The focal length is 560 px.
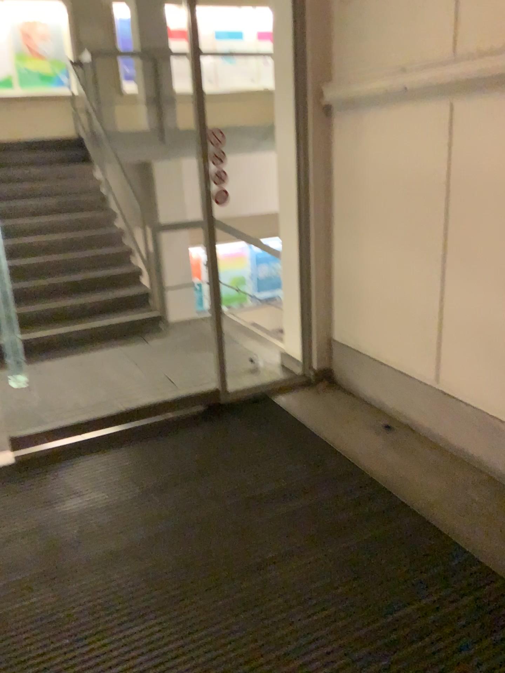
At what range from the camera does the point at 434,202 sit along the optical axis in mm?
2660

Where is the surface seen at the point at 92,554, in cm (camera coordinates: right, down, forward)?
(-66, 93, 231)

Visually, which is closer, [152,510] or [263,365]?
[152,510]

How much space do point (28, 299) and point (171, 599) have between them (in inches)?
140

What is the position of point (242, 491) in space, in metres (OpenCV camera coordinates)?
(-0.04, 0.77, 2.66)

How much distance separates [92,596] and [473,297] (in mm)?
2028

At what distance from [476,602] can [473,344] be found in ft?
3.73

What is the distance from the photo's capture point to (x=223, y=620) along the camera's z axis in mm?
1929

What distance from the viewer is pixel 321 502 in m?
2.54

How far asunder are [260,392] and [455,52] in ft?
7.39

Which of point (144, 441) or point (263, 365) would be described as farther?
point (263, 365)

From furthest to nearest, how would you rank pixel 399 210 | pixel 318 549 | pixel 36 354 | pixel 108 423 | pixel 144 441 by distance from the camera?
pixel 36 354, pixel 108 423, pixel 144 441, pixel 399 210, pixel 318 549

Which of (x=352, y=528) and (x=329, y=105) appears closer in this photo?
(x=352, y=528)

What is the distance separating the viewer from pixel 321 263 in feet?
11.6

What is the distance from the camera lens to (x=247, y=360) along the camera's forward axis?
4188mm

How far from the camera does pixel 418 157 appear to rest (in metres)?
2.70

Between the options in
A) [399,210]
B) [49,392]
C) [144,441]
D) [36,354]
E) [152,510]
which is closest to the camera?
[152,510]

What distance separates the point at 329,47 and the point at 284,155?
2.10 feet

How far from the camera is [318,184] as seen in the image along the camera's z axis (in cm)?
342

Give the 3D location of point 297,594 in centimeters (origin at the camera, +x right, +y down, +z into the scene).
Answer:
(16, 95, 201)

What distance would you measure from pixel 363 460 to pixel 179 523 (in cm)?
98

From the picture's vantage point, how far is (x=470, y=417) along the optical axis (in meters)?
2.71

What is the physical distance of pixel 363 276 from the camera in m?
3.30
